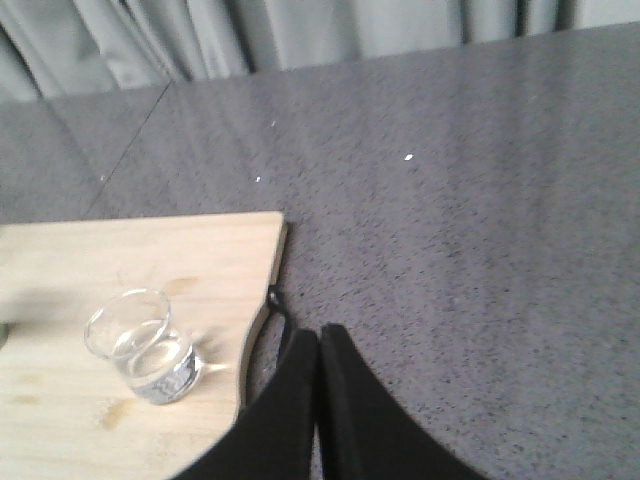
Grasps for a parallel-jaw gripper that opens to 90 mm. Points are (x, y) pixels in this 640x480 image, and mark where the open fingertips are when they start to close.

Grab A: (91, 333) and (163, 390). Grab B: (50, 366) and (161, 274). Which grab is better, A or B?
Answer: A

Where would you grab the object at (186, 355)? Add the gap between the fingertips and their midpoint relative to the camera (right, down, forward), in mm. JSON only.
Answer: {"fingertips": [[91, 387], [195, 313]], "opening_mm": 73, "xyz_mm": [-112, 75, 311]}

